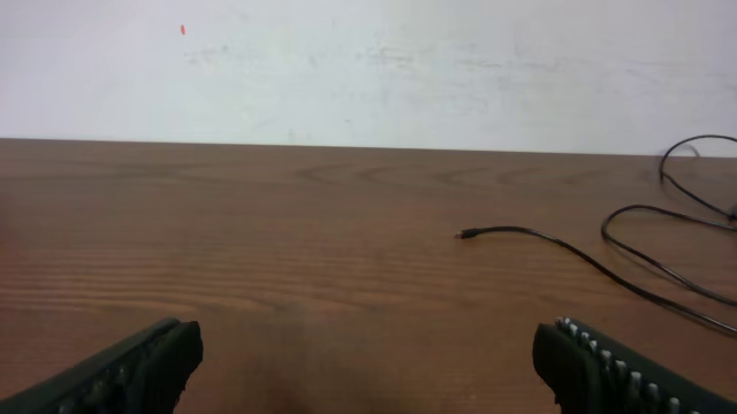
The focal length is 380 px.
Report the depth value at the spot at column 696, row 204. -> 519 mm
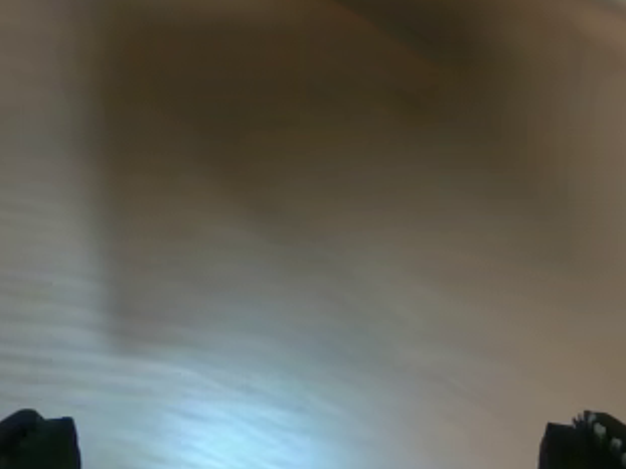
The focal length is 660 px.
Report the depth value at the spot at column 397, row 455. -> 167 mm
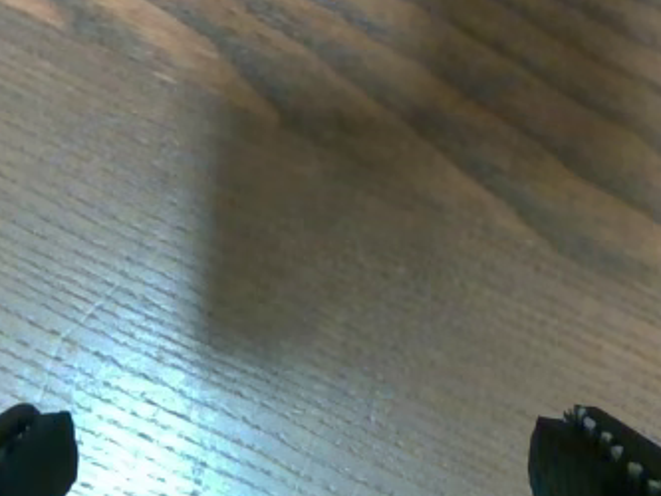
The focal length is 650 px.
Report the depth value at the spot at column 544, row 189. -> 169 mm
